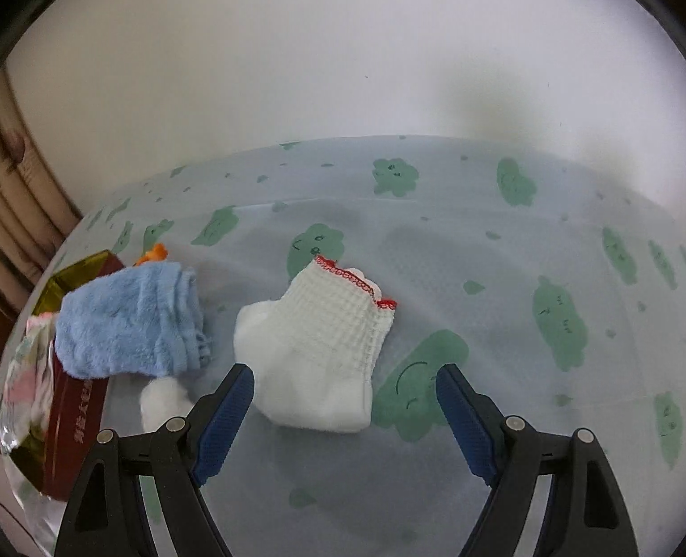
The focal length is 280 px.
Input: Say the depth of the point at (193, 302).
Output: 15.4 cm
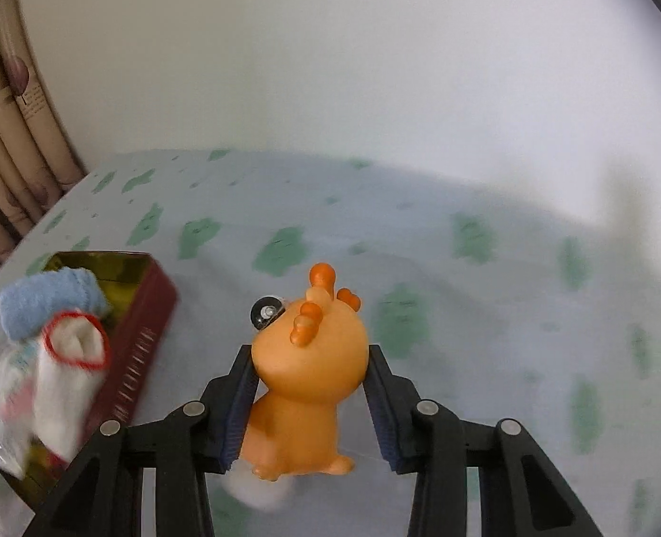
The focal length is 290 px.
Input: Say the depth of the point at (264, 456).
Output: 8.7 cm
